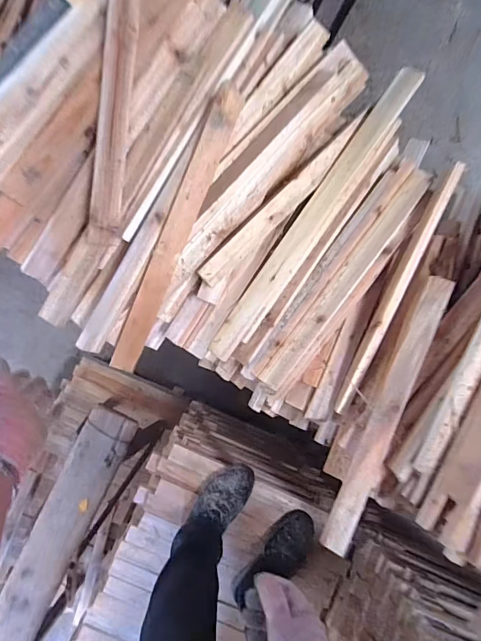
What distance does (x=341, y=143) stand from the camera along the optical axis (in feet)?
2.375

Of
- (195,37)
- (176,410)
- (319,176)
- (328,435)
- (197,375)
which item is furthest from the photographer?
(197,375)

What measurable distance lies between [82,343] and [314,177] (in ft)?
1.653

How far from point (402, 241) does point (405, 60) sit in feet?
5.675

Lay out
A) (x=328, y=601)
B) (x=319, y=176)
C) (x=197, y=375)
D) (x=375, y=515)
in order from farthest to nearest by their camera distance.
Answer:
(x=197, y=375) → (x=375, y=515) → (x=328, y=601) → (x=319, y=176)

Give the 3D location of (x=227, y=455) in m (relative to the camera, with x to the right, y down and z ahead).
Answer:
(-0.037, 0.369, 1.075)

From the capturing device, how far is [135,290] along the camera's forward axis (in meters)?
0.674

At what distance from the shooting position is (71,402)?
5.572 ft

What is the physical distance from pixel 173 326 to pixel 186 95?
1.313 feet

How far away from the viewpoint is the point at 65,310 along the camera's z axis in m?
0.630

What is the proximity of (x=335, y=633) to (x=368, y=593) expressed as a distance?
146mm

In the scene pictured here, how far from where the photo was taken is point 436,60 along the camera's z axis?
6.299 ft

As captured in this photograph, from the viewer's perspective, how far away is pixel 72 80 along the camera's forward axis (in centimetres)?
58.5

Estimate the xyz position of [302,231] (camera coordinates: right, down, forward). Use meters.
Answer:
(0.114, -0.163, 0.719)

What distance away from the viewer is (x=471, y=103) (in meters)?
1.930

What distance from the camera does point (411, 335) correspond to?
686 millimetres

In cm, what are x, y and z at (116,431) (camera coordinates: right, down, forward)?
(-38.9, 34.6, 122.9)

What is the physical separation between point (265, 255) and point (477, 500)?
529 mm

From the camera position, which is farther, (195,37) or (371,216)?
(371,216)

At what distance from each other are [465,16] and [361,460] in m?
2.184

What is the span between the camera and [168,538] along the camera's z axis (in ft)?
3.095

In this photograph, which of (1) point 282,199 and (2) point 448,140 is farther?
(2) point 448,140

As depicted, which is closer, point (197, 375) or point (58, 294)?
point (58, 294)
